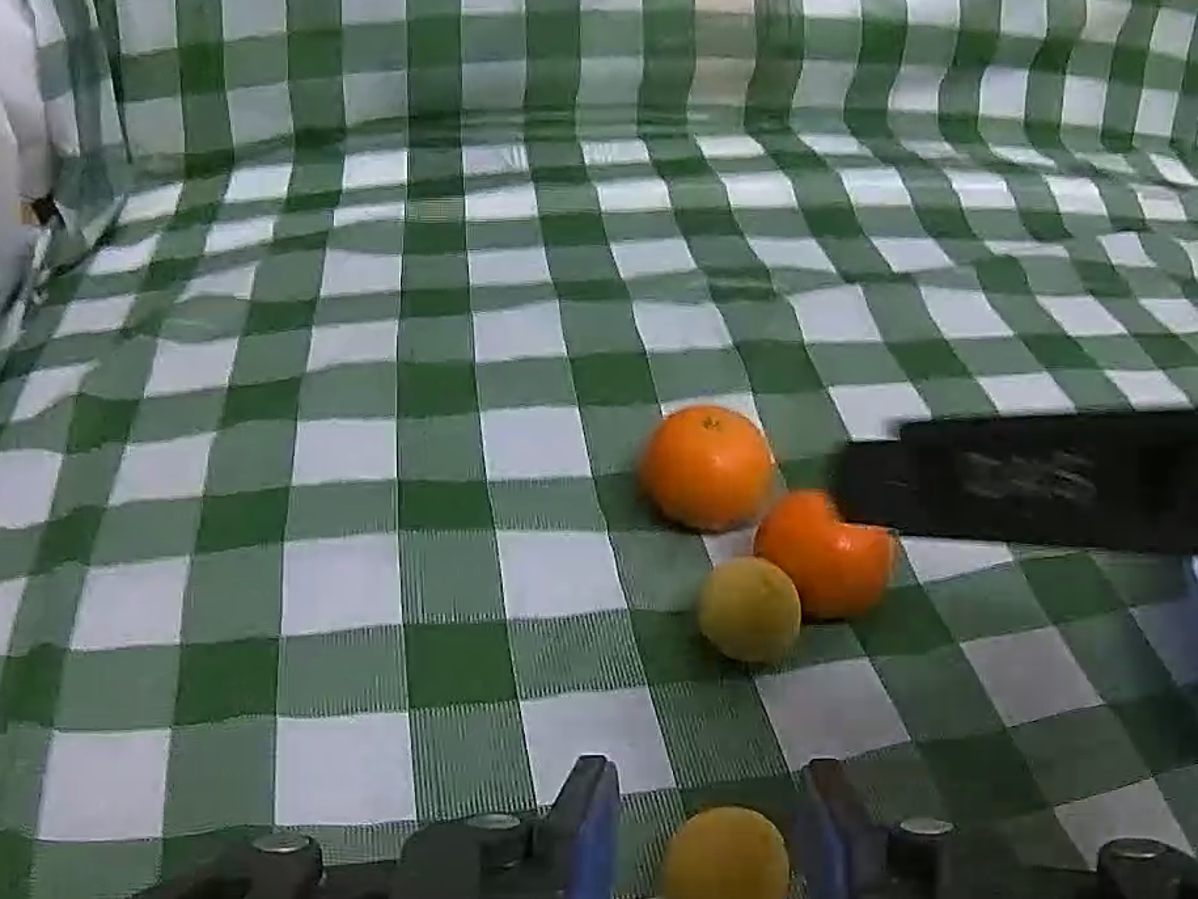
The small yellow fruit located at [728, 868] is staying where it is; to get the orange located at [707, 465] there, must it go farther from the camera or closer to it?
closer

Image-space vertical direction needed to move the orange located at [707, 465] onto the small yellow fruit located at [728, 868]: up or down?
down

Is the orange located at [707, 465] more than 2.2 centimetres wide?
yes

